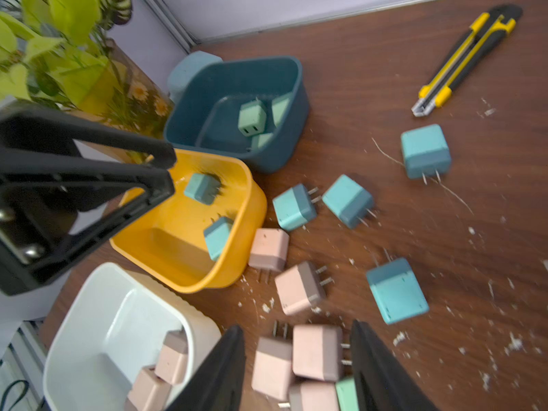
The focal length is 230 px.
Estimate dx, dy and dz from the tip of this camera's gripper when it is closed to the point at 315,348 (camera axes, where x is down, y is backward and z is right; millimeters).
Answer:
(79, -126, 34)

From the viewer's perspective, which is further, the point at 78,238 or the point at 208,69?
the point at 208,69

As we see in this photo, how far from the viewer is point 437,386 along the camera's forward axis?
0.619 feet

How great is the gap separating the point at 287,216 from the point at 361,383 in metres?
0.22

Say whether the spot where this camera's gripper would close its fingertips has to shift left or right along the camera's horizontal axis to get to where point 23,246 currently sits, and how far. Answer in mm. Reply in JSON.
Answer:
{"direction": "left", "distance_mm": 129}

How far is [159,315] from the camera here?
35.9 centimetres

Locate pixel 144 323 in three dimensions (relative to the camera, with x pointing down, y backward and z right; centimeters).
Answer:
(17.0, -36.7, -19.8)

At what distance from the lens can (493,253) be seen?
0.674 ft

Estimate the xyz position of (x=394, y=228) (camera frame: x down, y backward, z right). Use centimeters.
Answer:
(2.5, -25.6, 13.9)

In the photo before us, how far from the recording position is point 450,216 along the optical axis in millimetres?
234

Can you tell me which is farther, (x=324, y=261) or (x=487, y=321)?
(x=324, y=261)

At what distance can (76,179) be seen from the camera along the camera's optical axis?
12.6cm

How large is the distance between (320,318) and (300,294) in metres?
0.04

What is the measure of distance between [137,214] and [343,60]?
0.42 meters

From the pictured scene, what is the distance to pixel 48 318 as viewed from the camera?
49.3 centimetres

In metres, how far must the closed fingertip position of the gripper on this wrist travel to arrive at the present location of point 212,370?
0.04

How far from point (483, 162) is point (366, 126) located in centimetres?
14.6

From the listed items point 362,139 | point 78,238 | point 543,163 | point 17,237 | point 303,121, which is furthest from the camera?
point 303,121

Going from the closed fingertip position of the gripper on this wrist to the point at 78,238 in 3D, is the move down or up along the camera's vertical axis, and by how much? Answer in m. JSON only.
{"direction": "up", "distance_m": 0.034}

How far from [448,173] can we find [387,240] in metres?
0.10

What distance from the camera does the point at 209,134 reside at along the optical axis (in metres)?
0.47

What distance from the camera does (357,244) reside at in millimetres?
268

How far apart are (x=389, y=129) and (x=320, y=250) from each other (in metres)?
0.18

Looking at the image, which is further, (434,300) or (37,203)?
(434,300)

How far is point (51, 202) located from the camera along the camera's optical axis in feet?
0.43

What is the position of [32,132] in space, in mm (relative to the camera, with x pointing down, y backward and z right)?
(-42, -151, -147)

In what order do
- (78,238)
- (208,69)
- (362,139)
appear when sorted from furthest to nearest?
(208,69)
(362,139)
(78,238)
